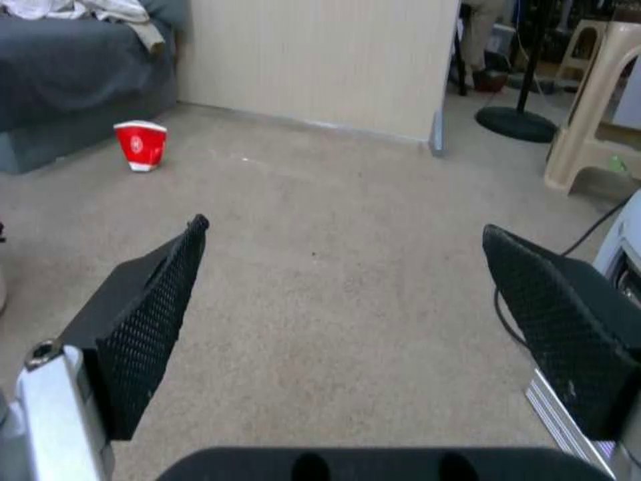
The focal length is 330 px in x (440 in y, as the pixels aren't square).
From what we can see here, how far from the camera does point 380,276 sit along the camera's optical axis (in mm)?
707

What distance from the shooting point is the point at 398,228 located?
865 millimetres

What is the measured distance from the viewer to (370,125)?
4.677 ft

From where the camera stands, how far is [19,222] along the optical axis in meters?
0.751

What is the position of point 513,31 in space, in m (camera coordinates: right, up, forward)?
(1.934, 1.591, 3.241)

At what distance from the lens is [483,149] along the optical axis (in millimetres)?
1403

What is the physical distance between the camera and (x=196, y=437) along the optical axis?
42.3 centimetres

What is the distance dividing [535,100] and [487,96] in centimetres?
35.1

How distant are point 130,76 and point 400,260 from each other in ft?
3.495

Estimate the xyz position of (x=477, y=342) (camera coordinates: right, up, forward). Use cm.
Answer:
(28.0, -13.6, 58.2)

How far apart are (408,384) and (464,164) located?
93.1 cm

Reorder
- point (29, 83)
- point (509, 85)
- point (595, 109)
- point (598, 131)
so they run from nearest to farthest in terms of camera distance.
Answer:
point (29, 83)
point (595, 109)
point (598, 131)
point (509, 85)

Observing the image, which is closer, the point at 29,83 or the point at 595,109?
the point at 29,83

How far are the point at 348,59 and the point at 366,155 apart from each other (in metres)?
0.343

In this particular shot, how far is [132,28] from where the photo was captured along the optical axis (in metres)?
1.160

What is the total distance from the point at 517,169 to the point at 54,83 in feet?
5.137

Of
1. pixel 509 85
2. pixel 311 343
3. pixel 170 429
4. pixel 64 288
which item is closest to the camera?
pixel 170 429

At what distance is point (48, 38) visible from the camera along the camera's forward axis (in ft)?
2.940

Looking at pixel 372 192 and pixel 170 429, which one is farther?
pixel 372 192

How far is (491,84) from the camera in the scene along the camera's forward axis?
2.370 m

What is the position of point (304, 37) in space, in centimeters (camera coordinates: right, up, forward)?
(-6.8, 63.4, 134.1)

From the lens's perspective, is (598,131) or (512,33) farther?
(512,33)

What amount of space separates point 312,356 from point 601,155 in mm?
1082
